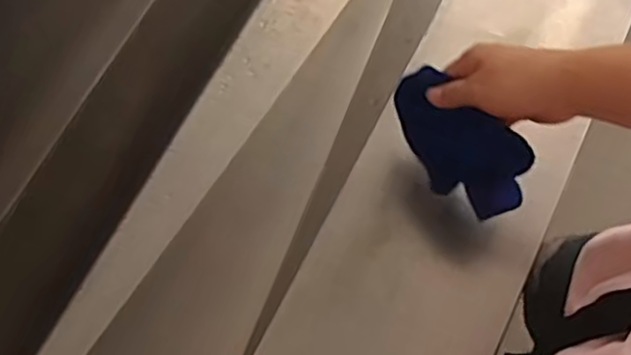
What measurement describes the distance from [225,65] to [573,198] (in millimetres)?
506

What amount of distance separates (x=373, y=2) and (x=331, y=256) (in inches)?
21.75

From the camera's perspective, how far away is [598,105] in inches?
18.99

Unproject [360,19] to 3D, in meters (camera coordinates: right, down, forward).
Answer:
(0.070, -0.243, 1.059)

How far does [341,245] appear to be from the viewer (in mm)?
644

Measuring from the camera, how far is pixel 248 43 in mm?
998

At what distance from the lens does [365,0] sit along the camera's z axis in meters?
1.060

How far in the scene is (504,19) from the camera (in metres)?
0.752

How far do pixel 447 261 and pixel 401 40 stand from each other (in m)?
0.428

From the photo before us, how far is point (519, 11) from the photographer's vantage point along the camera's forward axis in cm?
75.4

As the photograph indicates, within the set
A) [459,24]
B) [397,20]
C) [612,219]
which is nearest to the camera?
[459,24]

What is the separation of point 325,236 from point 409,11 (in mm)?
490

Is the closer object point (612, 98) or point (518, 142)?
point (612, 98)

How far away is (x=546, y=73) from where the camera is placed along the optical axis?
48.2 cm

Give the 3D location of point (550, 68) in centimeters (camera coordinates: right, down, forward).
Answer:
(16.7, -7.7, 48.1)

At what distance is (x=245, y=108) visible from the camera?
978 millimetres

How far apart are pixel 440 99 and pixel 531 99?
8.0cm

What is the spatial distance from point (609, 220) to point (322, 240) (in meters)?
0.412

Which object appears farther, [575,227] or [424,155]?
[575,227]

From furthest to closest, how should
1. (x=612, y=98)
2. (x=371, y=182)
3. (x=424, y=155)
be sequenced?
(x=371, y=182)
(x=424, y=155)
(x=612, y=98)

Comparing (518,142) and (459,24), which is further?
(459,24)

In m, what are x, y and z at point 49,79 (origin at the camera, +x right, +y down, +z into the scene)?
(-0.291, -0.107, 0.765)

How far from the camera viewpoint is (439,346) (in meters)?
0.633
